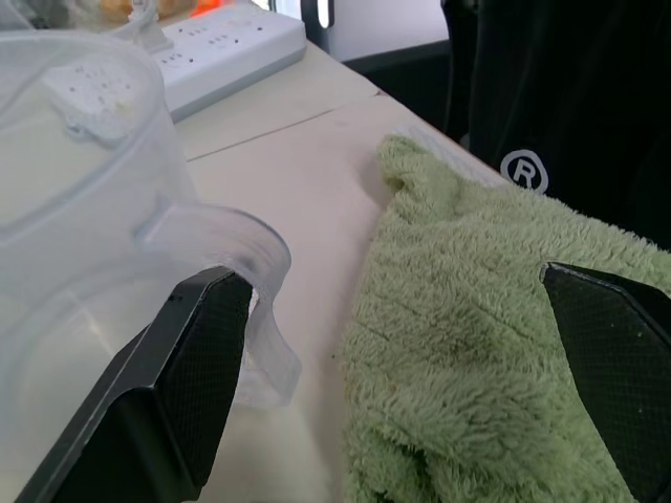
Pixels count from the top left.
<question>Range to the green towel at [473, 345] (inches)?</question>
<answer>4.7in.</answer>
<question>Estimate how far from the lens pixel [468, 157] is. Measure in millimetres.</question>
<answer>229mm.</answer>
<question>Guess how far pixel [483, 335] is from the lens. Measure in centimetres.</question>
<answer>12.0cm.</answer>
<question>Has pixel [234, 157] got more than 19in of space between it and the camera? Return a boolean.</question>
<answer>False</answer>
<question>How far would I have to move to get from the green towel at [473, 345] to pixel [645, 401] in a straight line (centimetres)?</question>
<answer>5.4cm.</answer>
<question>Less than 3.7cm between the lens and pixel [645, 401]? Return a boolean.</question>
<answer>False</answer>
